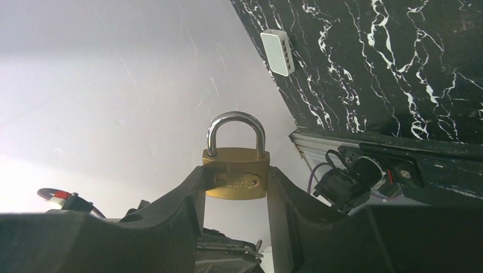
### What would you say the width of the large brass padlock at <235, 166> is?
3.7 centimetres

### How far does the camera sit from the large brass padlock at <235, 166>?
13.9 centimetres

